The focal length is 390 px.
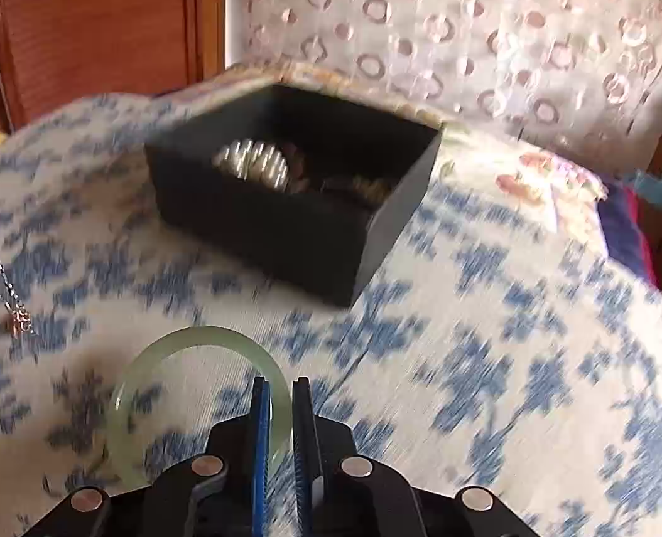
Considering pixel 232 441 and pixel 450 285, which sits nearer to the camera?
pixel 232 441

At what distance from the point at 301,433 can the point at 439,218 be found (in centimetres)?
19.9

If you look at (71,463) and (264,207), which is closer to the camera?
(71,463)

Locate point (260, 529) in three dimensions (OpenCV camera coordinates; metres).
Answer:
(-0.013, 0.053, 0.065)

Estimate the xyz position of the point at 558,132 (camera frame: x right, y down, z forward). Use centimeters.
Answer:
(118.7, -71.1, 166.1)

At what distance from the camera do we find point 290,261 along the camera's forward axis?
0.593 feet

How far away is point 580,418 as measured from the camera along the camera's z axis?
0.157 m

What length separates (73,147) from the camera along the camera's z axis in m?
0.285

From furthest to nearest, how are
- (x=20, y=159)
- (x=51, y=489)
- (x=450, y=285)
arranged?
(x=20, y=159)
(x=450, y=285)
(x=51, y=489)

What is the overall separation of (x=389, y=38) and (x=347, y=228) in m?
2.002

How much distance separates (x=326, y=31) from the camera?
182.1cm

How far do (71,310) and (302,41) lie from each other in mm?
2175

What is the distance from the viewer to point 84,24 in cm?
71.1

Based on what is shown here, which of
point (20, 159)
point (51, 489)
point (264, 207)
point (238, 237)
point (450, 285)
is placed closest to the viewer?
point (51, 489)

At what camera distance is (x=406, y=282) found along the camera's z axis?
0.678 feet

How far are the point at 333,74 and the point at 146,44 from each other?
2.253ft

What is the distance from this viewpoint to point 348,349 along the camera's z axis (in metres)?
0.172

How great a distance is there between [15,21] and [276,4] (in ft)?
5.344

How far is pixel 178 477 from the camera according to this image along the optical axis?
68 mm

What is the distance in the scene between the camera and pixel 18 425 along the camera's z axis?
0.115m

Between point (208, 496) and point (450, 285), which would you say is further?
point (450, 285)

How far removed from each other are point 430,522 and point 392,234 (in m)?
0.156

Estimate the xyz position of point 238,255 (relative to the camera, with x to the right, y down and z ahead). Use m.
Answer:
(-0.048, -0.007, 0.198)
